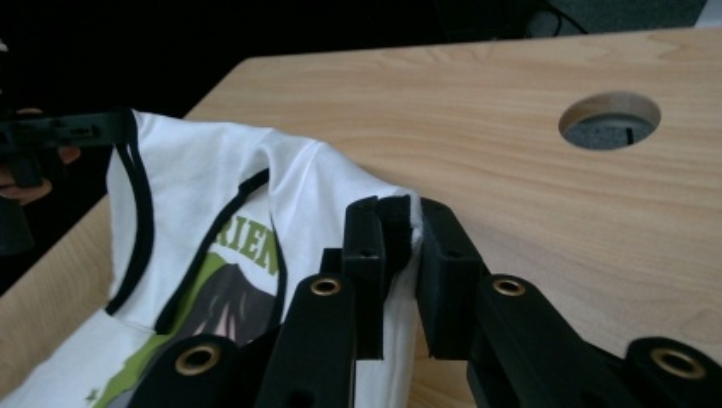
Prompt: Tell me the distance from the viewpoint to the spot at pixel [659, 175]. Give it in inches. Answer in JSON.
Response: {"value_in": 7.2}

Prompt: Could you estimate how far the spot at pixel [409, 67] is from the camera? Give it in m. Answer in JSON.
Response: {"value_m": 0.357}

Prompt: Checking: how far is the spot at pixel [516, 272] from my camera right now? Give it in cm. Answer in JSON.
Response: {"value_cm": 18.6}

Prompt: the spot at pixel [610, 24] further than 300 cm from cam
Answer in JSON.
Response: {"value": false}

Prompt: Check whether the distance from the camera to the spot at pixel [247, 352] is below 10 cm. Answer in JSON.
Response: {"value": true}

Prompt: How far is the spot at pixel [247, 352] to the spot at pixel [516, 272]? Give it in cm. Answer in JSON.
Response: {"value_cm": 15.8}

